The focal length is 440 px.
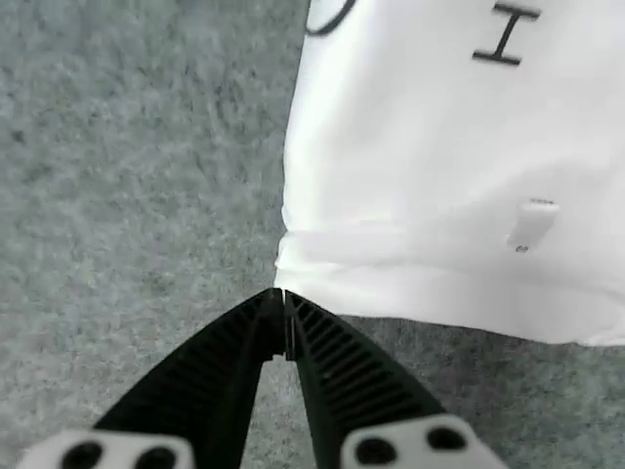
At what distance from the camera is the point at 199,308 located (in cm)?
18.1

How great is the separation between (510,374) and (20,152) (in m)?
0.216

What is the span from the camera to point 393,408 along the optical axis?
83 mm

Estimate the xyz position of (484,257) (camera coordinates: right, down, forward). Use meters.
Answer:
(0.063, 0.009, 0.151)

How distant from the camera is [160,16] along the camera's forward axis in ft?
0.485

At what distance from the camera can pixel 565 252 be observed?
0.488 ft

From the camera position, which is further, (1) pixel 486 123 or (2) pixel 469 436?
(1) pixel 486 123

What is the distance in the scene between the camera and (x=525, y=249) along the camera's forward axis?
5.90 inches

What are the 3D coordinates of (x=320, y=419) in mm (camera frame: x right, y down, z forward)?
(4, 36, 85)

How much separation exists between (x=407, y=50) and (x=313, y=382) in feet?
0.321

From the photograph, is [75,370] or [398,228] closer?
[398,228]

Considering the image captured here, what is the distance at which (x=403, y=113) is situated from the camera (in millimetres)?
135

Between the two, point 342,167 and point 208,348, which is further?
point 342,167

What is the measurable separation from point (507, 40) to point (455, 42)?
0.016m

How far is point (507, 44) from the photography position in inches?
5.38

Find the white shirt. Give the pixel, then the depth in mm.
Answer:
(439, 166), 141 mm

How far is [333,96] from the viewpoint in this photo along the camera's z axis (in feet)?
0.434
